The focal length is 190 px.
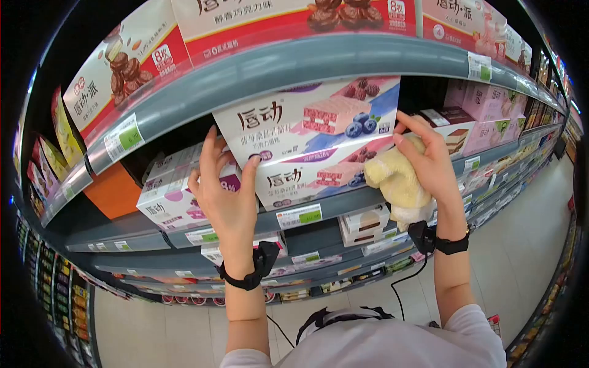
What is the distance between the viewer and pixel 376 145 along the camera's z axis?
0.263m

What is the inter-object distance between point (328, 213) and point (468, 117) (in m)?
0.385

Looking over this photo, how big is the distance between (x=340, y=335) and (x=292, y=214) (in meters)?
0.232

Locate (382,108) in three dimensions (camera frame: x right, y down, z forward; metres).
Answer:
(0.108, -0.100, 0.221)

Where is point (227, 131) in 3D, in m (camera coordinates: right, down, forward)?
(-0.087, -0.062, 0.205)

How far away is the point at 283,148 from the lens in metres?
0.244

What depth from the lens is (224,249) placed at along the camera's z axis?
0.219 m

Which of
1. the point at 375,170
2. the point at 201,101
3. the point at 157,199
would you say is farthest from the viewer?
the point at 157,199

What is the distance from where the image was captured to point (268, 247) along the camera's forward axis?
294 millimetres

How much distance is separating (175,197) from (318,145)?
242 millimetres

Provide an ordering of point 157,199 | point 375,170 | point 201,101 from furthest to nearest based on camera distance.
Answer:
point 157,199 > point 375,170 > point 201,101

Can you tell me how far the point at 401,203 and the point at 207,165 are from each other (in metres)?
0.258

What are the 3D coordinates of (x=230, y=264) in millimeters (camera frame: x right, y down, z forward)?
(-95, 108, 226)

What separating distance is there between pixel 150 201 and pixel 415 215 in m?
0.439

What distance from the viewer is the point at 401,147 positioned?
0.746 feet

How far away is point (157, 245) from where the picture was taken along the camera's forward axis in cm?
34.0

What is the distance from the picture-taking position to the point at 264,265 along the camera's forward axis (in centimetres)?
28.9

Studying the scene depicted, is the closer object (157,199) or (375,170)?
(375,170)

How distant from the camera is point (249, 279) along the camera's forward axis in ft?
0.804

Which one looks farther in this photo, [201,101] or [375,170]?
[375,170]

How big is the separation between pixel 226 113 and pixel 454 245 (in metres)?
0.361

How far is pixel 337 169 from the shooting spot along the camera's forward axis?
0.938ft

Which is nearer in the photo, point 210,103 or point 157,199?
point 210,103
